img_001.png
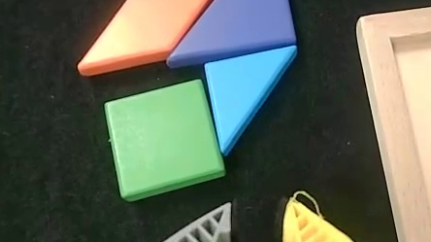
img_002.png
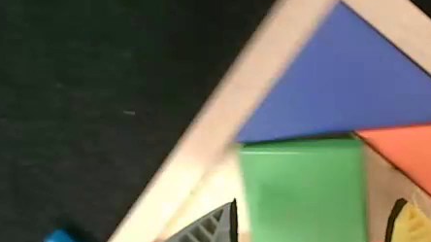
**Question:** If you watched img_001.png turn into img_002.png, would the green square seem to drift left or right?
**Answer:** right

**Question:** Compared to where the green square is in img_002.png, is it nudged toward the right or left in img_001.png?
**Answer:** left

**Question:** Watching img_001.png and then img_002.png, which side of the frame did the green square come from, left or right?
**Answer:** left

